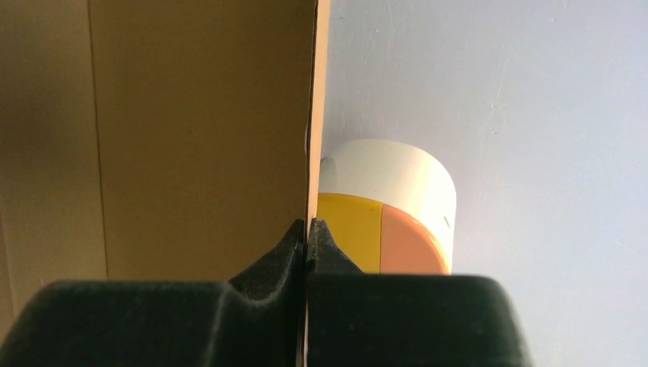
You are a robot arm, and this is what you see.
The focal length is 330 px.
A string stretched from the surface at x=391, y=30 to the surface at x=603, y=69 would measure 11.5 inches.
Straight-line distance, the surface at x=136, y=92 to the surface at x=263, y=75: 3.3 inches.
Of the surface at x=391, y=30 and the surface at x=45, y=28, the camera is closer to the surface at x=45, y=28.
